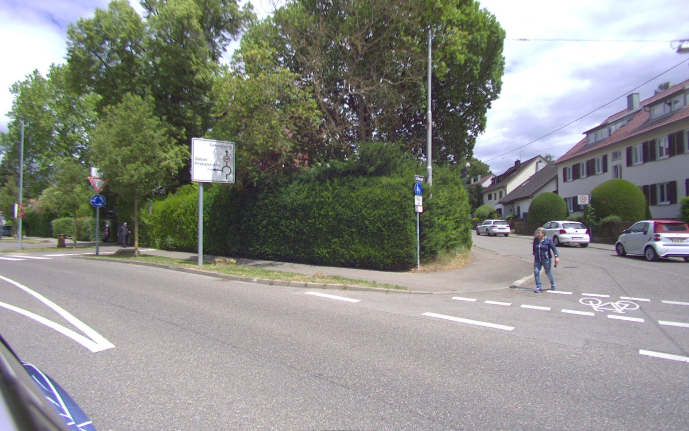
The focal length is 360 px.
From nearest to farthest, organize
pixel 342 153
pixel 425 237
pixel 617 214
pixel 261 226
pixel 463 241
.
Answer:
pixel 425 237
pixel 463 241
pixel 261 226
pixel 342 153
pixel 617 214

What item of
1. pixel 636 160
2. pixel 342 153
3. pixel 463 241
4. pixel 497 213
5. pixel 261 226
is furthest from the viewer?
pixel 497 213

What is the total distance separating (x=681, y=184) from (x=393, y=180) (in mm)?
20728

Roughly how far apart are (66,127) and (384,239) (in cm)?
6011

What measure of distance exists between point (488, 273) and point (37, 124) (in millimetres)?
60747

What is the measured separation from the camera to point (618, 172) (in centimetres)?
2717

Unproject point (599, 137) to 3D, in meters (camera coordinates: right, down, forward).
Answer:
(22.14, -6.31, 30.42)

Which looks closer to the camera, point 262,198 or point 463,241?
point 463,241

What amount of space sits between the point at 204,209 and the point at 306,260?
8.16 m

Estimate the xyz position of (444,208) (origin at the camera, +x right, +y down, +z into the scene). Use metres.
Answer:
(4.00, -0.21, 13.65)

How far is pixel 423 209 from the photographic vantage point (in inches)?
471

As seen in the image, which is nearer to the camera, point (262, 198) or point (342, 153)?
point (262, 198)

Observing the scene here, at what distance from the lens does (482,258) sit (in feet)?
45.0

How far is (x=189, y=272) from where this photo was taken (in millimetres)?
12253

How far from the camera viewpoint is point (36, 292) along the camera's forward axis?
291 inches

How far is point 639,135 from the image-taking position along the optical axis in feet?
80.9

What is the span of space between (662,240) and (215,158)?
16.9 metres

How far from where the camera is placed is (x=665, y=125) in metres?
22.4

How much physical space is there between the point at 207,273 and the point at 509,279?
8753 millimetres

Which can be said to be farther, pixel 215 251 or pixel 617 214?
pixel 617 214

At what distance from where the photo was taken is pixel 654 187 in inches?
919

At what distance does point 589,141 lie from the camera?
31779mm

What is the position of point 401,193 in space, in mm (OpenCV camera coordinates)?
(2025, -675, 11663)
